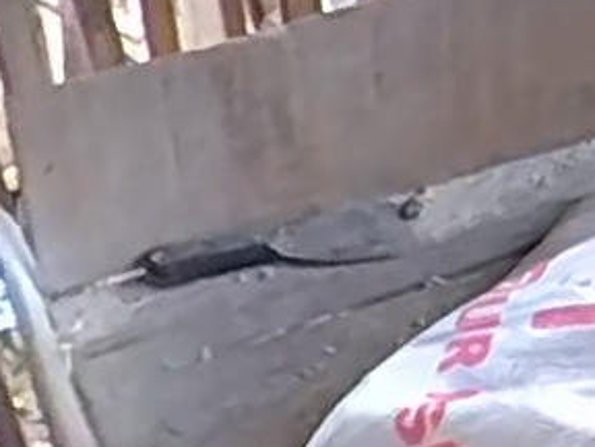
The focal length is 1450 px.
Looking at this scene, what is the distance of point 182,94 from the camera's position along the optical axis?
0.97 metres

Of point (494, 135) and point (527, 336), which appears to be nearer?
point (527, 336)

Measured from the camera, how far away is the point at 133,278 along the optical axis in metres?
1.02

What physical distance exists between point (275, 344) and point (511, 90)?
0.26 meters

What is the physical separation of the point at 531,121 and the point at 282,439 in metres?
0.33

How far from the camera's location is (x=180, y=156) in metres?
0.99

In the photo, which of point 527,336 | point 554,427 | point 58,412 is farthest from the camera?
point 58,412

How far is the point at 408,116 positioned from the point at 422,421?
39.2cm

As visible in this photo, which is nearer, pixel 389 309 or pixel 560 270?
pixel 560 270

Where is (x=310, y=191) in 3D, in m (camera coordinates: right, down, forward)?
(0.010, -0.023, 1.044)

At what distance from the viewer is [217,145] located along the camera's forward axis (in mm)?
996

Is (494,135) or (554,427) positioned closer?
(554,427)

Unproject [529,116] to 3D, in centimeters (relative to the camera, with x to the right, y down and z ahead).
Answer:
(17.0, -7.8, 105.4)

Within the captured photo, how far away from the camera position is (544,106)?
104.7 centimetres

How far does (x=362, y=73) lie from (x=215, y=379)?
239 millimetres

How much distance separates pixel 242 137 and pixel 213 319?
12.7 centimetres

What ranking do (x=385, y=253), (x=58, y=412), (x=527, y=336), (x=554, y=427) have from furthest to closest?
(x=385, y=253) > (x=58, y=412) > (x=527, y=336) > (x=554, y=427)

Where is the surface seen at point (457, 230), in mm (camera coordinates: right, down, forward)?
(113, 5, 1018)

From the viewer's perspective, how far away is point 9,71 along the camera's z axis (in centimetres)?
94.2

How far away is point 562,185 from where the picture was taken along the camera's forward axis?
1041 millimetres

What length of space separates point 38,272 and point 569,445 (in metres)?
0.51

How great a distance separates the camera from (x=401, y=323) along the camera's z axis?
0.96 meters

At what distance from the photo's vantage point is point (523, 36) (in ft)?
3.31
